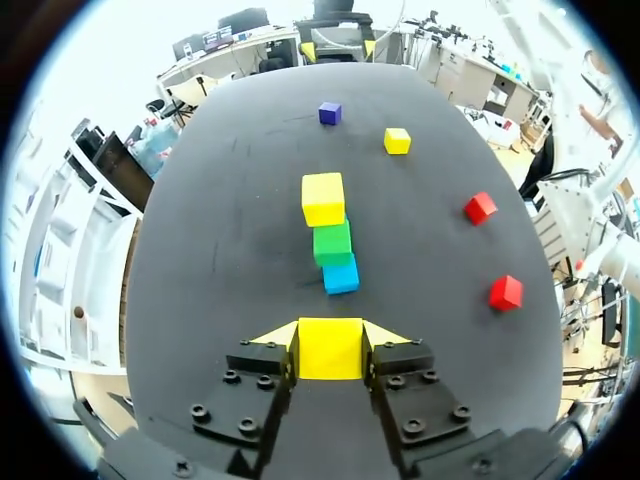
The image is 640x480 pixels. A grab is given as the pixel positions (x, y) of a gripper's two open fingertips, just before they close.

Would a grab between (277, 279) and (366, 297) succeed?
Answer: No

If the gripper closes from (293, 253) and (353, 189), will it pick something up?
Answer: Yes

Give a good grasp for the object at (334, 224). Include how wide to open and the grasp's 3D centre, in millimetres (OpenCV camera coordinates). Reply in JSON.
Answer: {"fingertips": [[297, 240], [362, 227]], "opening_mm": 54, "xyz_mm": [0, -9, 171]}

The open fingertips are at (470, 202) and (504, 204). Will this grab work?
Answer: No

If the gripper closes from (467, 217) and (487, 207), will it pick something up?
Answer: Yes

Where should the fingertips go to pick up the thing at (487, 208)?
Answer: [[468, 193], [493, 228]]

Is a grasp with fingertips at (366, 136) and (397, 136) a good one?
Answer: No

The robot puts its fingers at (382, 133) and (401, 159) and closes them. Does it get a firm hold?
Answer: Yes

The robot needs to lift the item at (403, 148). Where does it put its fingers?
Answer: [[379, 145], [411, 146]]

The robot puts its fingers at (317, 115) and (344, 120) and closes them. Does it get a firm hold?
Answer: Yes

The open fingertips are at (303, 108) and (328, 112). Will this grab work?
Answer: No

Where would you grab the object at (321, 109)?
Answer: [[317, 115], [344, 120]]

